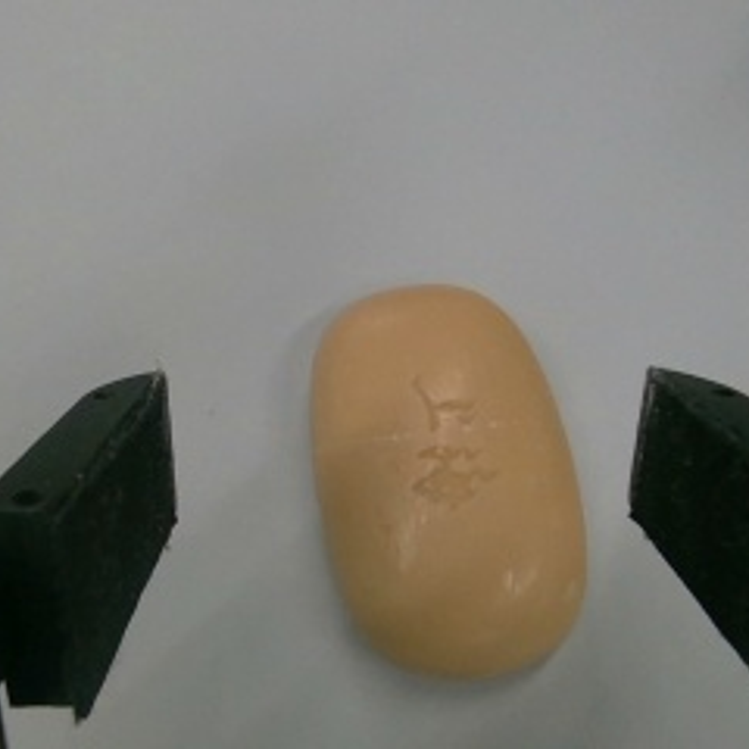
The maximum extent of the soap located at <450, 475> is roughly nine centimetres.
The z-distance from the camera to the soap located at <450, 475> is fourteen centimetres.
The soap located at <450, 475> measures six centimetres across.
